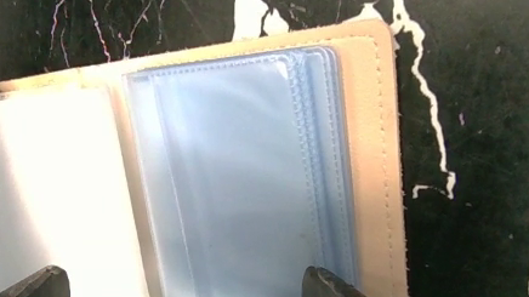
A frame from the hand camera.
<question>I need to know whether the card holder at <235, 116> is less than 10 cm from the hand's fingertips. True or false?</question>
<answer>True.</answer>
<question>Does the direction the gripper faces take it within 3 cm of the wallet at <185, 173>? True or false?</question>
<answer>True.</answer>
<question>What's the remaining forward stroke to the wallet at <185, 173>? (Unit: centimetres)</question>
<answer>About 3 cm.</answer>
